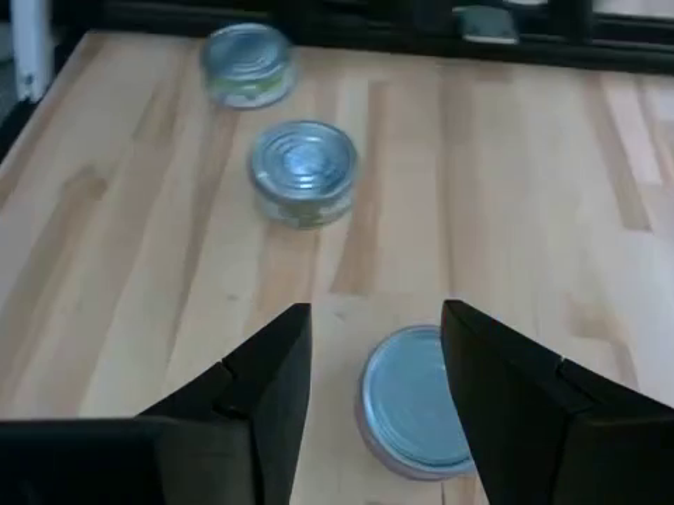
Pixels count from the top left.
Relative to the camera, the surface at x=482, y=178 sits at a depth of 0.38 meters.
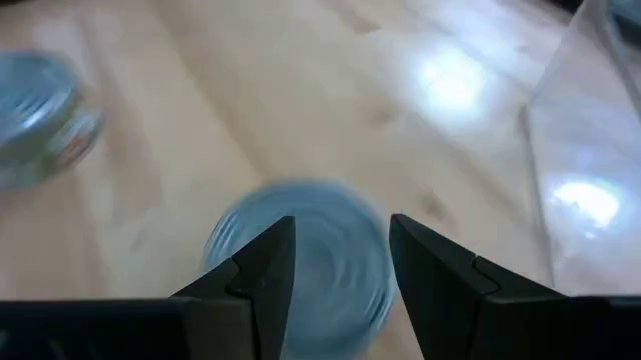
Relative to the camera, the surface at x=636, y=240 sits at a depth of 0.19 meters.
